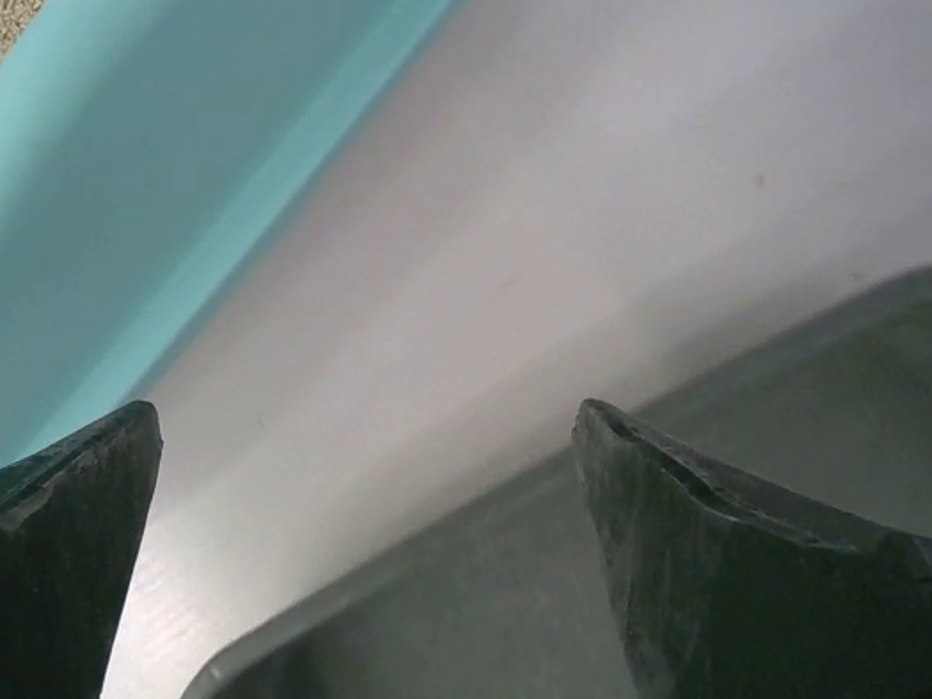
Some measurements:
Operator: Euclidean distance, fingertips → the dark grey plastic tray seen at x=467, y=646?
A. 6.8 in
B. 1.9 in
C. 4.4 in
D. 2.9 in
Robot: A.
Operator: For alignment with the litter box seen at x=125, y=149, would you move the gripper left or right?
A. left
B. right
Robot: A.
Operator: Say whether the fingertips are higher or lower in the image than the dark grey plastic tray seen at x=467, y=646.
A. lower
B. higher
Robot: B.
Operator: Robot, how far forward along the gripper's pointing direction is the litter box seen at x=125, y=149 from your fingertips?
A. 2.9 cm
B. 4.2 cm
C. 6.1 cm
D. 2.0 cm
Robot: B.
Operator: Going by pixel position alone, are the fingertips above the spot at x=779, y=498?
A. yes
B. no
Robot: A.
